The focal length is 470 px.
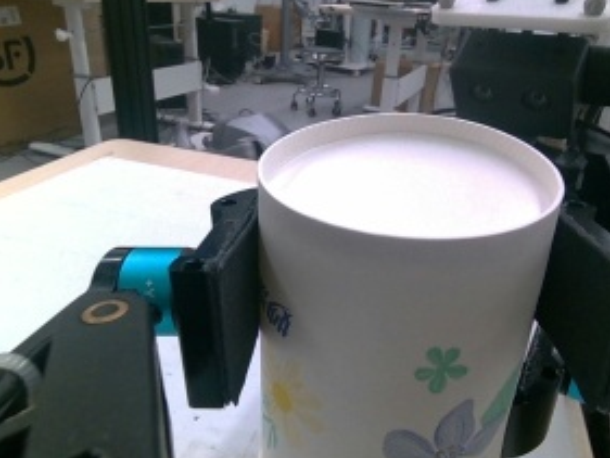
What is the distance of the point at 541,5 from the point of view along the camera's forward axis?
0.446 feet

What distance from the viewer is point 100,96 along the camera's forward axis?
6.988 ft

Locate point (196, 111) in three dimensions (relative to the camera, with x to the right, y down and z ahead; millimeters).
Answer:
(-619, -678, 2784)

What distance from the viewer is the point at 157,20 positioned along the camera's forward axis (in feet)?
8.735

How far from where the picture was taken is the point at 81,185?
0.519 meters

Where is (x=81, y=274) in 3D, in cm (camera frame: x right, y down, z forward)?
(-16.7, 3.4, 37.4)

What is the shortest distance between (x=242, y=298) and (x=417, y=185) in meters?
0.039

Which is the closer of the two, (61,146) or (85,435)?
(85,435)

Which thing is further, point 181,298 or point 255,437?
point 255,437

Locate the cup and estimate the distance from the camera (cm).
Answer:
(404, 285), 7.2 cm

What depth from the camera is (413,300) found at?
0.238 ft

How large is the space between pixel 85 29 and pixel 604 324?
2.417 meters

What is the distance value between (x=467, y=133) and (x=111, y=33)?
1.374m

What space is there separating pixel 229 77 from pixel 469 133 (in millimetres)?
4242

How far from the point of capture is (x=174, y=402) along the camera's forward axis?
26.9 centimetres

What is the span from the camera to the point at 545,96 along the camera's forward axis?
0.144 meters

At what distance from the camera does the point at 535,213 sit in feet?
0.257

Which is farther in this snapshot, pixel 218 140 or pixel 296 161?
pixel 218 140
